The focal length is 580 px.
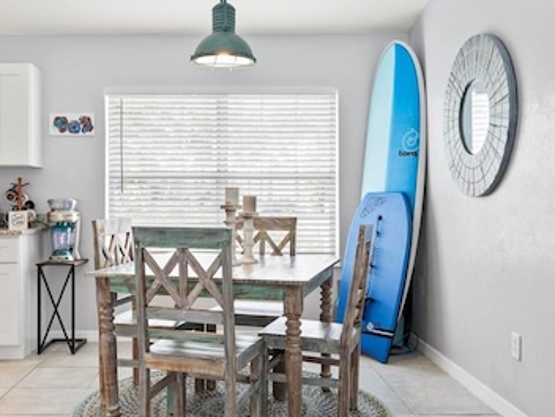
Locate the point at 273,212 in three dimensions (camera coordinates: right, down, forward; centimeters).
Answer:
(-4, 3, 495)

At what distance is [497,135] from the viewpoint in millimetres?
3290

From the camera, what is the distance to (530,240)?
3016 mm

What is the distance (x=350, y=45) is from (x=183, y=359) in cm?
332

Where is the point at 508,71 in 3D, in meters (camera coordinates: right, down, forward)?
(1.20, -0.72, 3.14)

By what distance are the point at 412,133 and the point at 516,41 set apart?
1.44m

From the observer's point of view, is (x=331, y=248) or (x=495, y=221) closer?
(x=495, y=221)

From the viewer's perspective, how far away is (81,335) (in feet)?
15.5

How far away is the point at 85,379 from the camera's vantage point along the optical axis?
12.2 feet

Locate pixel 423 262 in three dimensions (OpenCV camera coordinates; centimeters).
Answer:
(110, 41, 456)

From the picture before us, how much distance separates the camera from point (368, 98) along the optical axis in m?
4.97

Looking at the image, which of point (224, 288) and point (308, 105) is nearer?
point (224, 288)

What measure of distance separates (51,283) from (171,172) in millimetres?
1364

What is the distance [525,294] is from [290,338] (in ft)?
4.09

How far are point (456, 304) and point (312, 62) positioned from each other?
7.46 ft

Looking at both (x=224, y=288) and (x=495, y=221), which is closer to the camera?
(x=224, y=288)

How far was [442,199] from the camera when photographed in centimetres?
418

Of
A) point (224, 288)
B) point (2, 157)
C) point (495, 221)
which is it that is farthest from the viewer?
point (2, 157)

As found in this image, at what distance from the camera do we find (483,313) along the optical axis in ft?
11.6

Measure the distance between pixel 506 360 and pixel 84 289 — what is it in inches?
126

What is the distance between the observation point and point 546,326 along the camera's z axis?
2.87 metres

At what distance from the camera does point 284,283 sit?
8.76ft

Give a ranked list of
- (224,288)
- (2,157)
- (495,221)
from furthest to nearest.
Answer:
(2,157) > (495,221) > (224,288)
